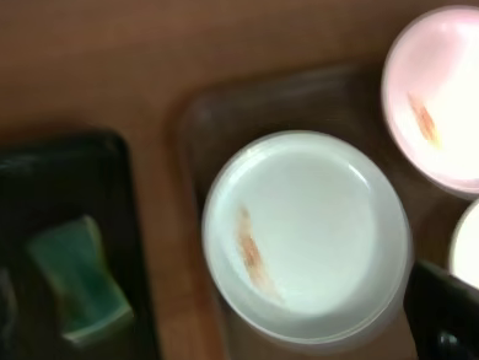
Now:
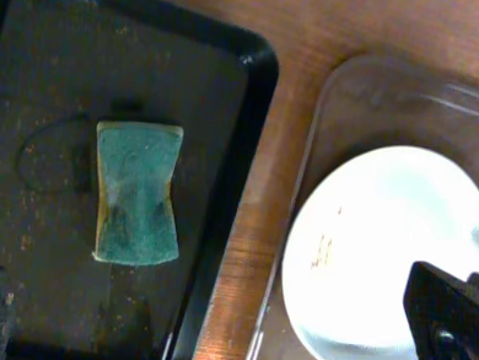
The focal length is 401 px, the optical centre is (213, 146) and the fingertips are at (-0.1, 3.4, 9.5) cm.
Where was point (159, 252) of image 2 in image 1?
[108, 312]
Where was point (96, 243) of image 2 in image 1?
[59, 326]
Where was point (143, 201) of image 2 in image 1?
[78, 279]
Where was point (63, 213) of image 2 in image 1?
[29, 316]
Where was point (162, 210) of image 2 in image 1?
[101, 278]
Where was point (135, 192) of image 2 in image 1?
[70, 276]
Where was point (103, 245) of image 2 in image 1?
[65, 324]
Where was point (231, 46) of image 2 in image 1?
[95, 143]
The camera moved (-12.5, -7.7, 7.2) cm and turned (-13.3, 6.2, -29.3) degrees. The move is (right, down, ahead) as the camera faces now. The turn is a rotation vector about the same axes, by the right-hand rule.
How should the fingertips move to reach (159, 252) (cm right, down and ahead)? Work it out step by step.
In image 1: (108, 312)
Lens distortion: small
With the camera's turn undone = (108, 312) rotated by (13.3, -6.2, 29.3) degrees = (23, 138)
Disparity in x = 23 - 159 = -136 px
Pixels from centre = 23 - 213 = -190 px
Depth = (focal length * move right - pixels from centre * move ahead) / disparity = (401 * (-12.5) - (-190) * 7.2) / (-136) = (-5012.5 - (-1368)) / (-136) = -3644.5 / (-136) = 26.8 cm
Right of the camera = (x - centre x) * depth / focal length = (159 - 213) * 26.8 / 401 = -3.6 cm
Down from the camera = (y - centre y) * depth / focal length = (252 - 146) * 26.8 / 401 = 7.1 cm
Offset = (right, down, depth) - fingertips = (-3.6, 7.1, 26.8) - (-0.1, 3.4, 9.5) = (-3.5, 3.7, 17.3) cm
Is that point where the fingertips would close? no
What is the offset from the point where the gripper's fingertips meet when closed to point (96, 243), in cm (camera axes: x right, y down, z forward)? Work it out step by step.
In image 1: (59, 326)
Lens distortion: small
With the camera's turn undone = (59, 326) rotated by (13.3, -6.2, 29.3) degrees = (-29, 127)
Disparity in x = -29 - 96 = -125 px
Pixels from centre = -29 - 213 = -242 px
Depth = (focal length * move right - pixels from centre * move ahead) / disparity = (401 * (-12.5) - (-242) * 7.2) / (-125) = (-5012.5 - (-1742.4)) / (-125) = -3270.1 / (-125) = 26.2 cm
Right of the camera = (x - centre x) * depth / focal length = (96 - 213) * 26.2 / 401 = -7.6 cm
Down from the camera = (y - centre y) * depth / focal length = (243 - 146) * 26.2 / 401 = 6.3 cm
Offset = (right, down, depth) - fingertips = (-7.6, 6.3, 26.2) - (-0.1, 3.4, 9.5) = (-7.5, 2.9, 16.7) cm
Is that point where the fingertips would close? no
